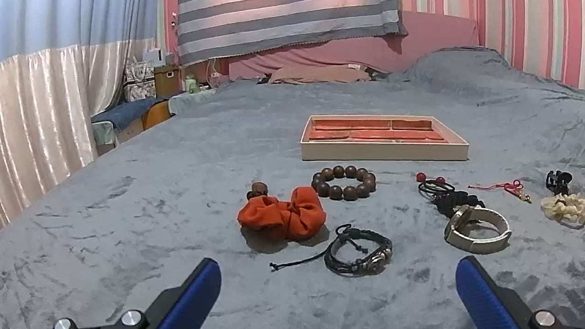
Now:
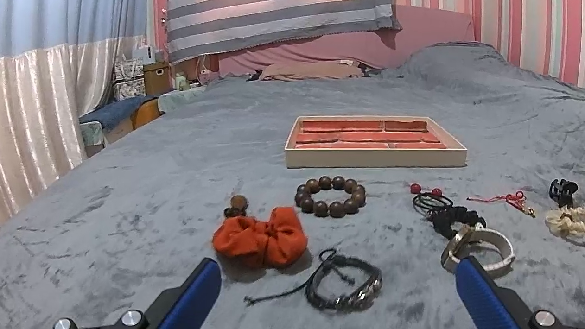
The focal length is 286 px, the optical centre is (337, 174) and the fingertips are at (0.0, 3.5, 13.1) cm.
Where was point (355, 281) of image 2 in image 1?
[368, 250]
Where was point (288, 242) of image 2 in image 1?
[309, 216]
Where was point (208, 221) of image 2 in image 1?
[232, 204]
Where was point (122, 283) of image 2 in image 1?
[151, 257]
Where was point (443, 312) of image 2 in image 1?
[447, 277]
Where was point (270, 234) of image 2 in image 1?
[292, 210]
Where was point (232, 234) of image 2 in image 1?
[258, 208]
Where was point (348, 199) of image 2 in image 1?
[360, 184]
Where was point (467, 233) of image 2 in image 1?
[467, 210]
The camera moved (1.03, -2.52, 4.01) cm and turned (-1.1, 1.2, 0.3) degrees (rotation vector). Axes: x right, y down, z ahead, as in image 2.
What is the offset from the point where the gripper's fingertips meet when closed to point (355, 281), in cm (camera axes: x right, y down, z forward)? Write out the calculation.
Match in image 1: (368, 250)
Lens distortion: too large to triangulate
Depth by eye ≈ 24.9 cm
Right of the camera ≈ 1.7 cm
Down from the camera ≈ 9.9 cm
From the fingertips = (right, down, depth) - fingertips = (1.7, 9.9, 24.9) - (0.0, 3.5, 13.1) = (1.7, 6.4, 11.8) cm
Between the fingers? no
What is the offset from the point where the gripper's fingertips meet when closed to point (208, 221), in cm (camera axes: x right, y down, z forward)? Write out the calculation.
Match in image 1: (232, 204)
Lens distortion: too large to triangulate
Depth by eye ≈ 34.1 cm
Right of the camera ≈ -16.6 cm
Down from the camera ≈ 6.1 cm
From the fingertips = (right, down, depth) - fingertips = (-16.6, 6.1, 34.1) - (0.0, 3.5, 13.1) = (-16.6, 2.6, 21.0) cm
Between the fingers? no
